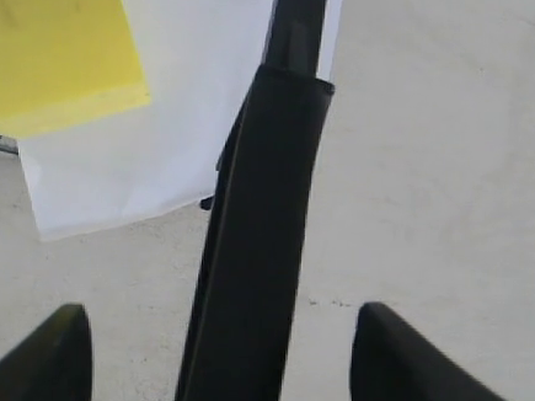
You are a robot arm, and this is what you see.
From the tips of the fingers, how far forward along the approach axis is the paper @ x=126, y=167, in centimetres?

15.8 cm

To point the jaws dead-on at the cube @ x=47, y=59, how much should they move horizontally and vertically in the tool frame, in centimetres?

6.1 cm to the left; 3.8 cm up

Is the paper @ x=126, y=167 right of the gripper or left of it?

left

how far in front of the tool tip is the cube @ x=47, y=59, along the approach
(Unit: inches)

4.5 in

